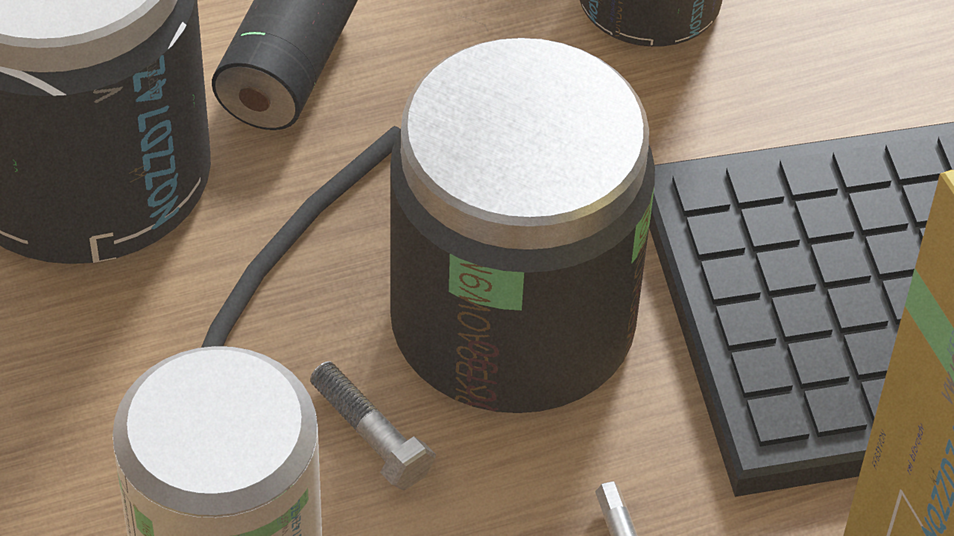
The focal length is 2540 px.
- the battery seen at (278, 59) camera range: 87 cm
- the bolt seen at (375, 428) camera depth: 80 cm
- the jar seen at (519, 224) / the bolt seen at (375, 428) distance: 10 cm
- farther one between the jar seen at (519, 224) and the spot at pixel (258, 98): The spot at pixel (258, 98)
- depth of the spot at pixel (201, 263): 86 cm
